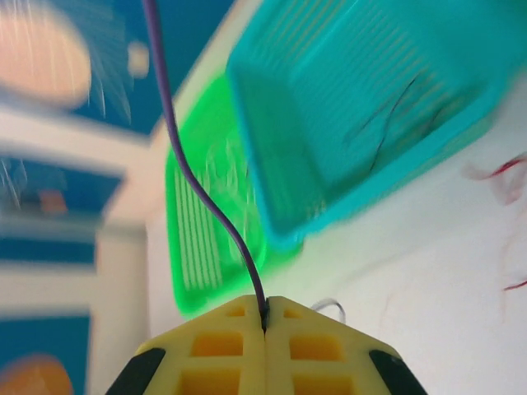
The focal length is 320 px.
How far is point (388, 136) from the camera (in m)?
0.379
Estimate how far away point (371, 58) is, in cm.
41.7
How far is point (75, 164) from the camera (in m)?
0.721
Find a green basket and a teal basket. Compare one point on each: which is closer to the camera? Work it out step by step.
Green basket: at (207, 262), depth ≈ 58.7 cm
Teal basket: at (361, 92), depth ≈ 42.1 cm
Compare the depths: 42.1 < 58.7
Closer to the camera: teal basket
